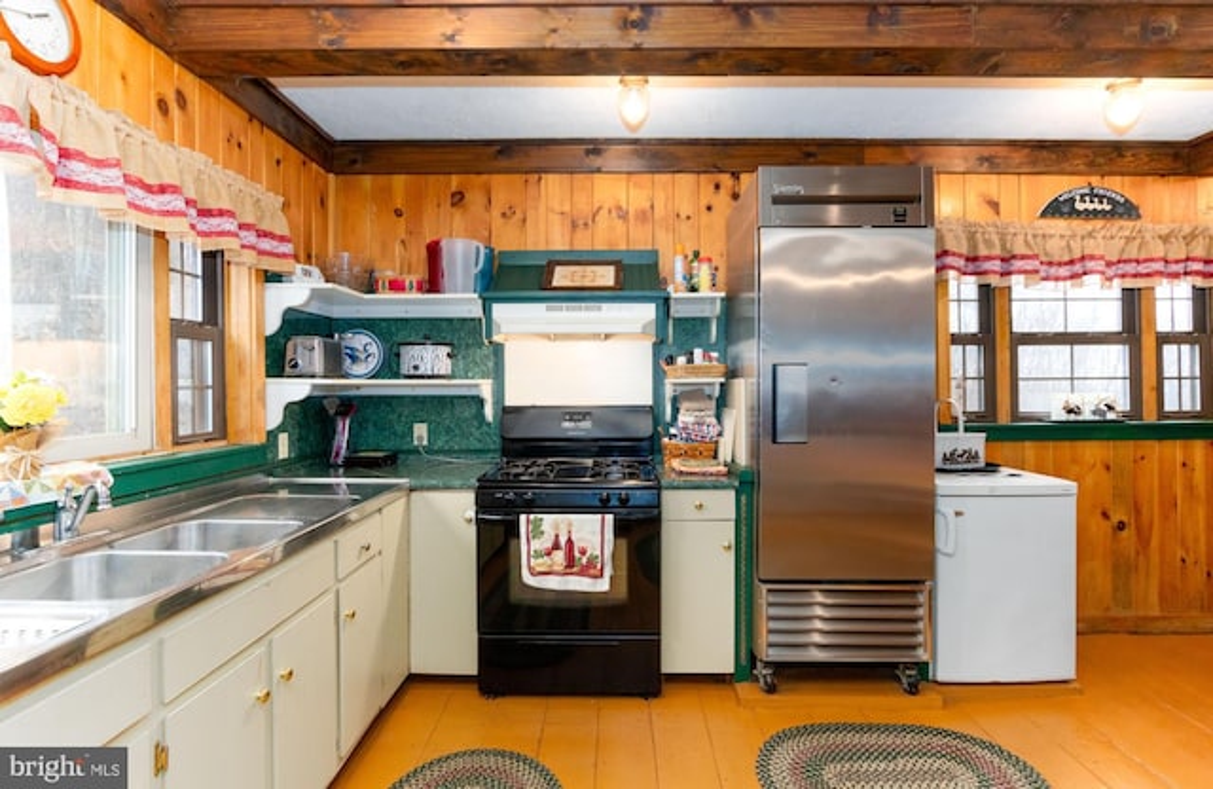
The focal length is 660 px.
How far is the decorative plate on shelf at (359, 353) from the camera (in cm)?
326.0
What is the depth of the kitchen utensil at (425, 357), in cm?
321.1
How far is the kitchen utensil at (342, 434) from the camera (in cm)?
314.6
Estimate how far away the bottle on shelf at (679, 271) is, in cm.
311.5
